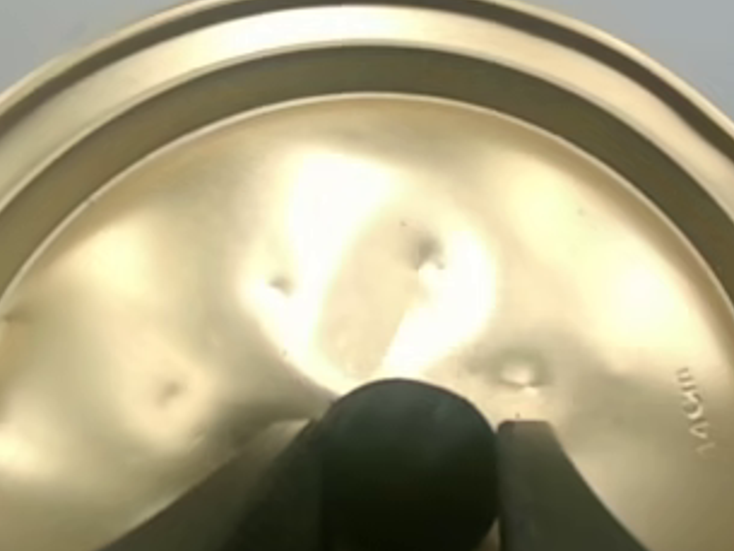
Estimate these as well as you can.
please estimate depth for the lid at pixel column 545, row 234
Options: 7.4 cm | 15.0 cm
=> 15.0 cm
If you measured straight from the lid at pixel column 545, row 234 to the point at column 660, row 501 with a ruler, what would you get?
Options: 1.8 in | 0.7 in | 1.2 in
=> 1.8 in
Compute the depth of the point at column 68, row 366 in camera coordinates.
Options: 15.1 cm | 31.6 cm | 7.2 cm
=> 15.1 cm
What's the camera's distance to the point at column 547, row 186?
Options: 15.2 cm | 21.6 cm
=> 15.2 cm
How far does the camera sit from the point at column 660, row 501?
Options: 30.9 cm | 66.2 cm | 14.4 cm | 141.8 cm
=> 14.4 cm
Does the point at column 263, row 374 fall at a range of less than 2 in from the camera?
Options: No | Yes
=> No
